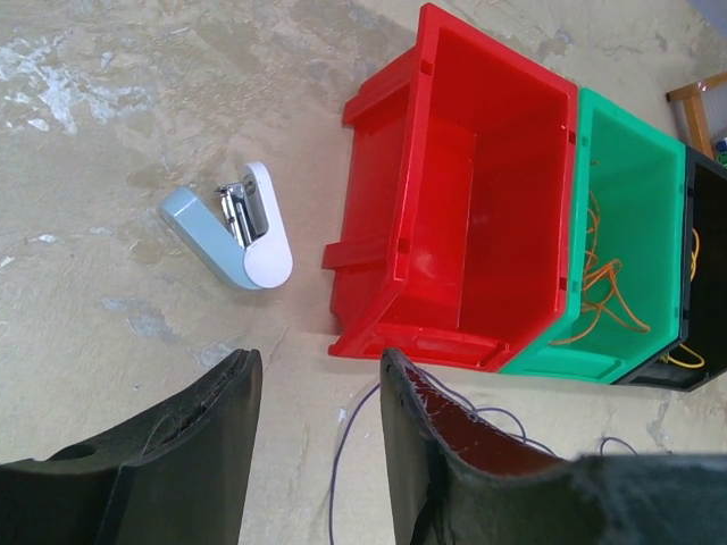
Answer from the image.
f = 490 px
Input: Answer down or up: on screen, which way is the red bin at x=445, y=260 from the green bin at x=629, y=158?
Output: down
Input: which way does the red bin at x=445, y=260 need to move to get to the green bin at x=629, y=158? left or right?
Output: right
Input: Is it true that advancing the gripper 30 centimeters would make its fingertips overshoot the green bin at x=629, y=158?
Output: Yes.
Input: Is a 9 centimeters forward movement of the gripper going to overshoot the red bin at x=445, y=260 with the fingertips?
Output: No.
